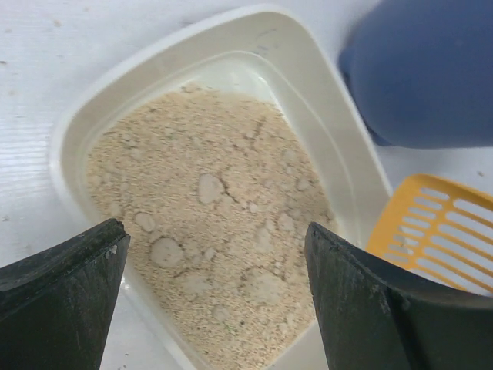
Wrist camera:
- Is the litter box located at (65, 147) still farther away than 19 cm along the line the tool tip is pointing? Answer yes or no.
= no
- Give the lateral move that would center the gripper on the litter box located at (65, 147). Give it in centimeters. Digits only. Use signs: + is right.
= -10.6
